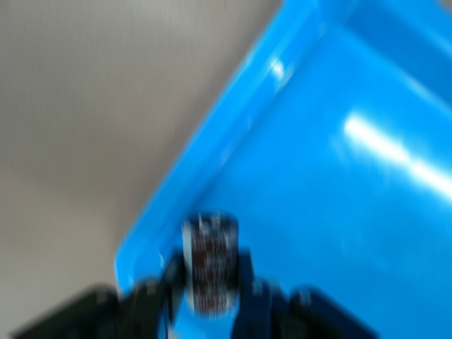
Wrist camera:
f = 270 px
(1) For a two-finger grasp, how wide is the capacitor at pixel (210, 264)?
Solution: Around 0.027 m.
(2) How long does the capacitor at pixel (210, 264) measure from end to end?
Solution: Around 0.053 m.
